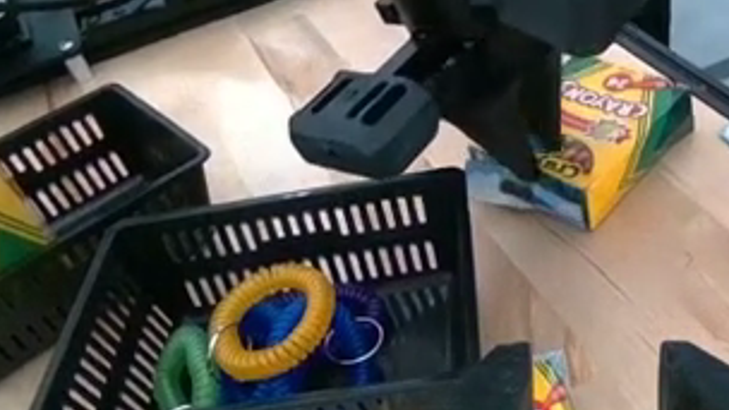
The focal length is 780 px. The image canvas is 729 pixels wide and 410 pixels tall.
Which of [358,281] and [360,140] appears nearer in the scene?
[360,140]

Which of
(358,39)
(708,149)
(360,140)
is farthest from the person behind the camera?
(358,39)

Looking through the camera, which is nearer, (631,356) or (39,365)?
(631,356)

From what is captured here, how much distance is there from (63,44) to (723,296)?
0.488 metres

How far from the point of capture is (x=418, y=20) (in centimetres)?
30.5

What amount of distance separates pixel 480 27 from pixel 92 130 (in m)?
0.251

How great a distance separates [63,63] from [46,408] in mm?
365

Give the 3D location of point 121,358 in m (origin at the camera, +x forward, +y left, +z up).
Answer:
(0.337, 0.095, -0.062)

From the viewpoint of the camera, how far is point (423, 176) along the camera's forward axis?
329 millimetres

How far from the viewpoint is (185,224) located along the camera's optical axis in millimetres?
355

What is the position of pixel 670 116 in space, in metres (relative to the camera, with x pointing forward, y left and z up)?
(0.380, -0.157, 0.047)

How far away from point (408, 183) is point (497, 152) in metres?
0.043

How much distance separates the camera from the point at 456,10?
0.961 feet

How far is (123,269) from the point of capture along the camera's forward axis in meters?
0.357

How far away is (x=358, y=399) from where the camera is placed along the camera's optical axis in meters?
0.258

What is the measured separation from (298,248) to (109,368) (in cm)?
8.8

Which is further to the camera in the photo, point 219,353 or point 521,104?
point 521,104

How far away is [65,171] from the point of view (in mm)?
463

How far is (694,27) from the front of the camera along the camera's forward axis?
1941 millimetres

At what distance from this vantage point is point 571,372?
0.303 metres

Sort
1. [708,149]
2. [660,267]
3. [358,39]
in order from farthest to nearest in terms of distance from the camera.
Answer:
[358,39] > [708,149] > [660,267]

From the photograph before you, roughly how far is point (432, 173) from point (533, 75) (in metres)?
0.063

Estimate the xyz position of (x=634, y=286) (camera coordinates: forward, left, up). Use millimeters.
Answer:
(327, -119, -36)
